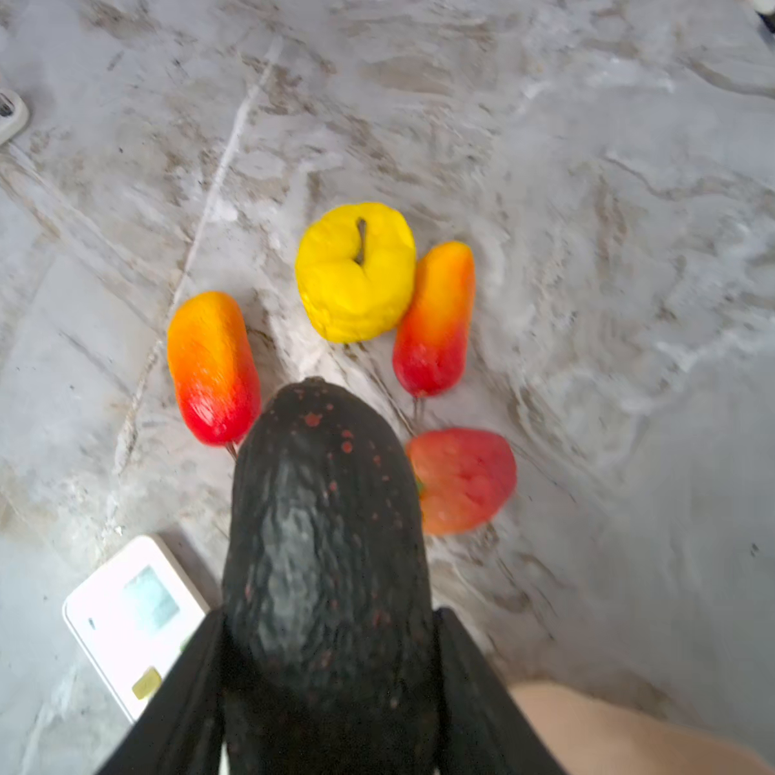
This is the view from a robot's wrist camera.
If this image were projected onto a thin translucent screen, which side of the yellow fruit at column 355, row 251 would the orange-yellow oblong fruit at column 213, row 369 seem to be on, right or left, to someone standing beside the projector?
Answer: left
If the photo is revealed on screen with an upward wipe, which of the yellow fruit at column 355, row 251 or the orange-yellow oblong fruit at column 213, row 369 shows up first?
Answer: the orange-yellow oblong fruit
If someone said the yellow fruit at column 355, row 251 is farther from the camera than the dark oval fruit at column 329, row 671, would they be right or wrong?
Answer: right
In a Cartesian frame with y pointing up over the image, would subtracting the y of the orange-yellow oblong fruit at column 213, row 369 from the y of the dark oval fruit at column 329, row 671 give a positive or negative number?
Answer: negative
